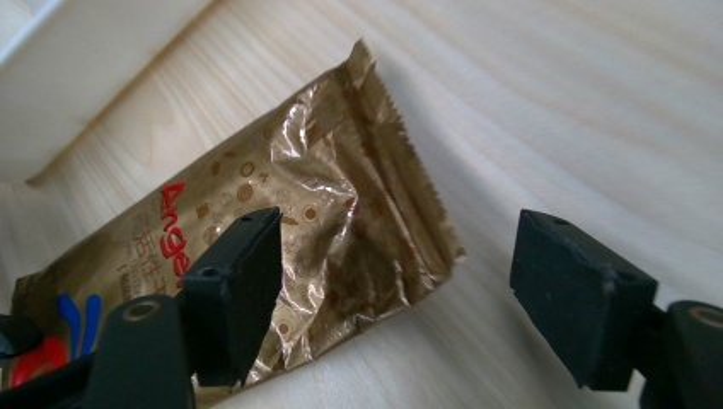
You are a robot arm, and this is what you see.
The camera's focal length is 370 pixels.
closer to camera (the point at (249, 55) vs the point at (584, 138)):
The point at (584, 138)
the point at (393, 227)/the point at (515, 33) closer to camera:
The point at (393, 227)
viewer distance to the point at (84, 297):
140 mm
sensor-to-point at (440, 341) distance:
120 mm
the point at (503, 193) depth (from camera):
126 mm
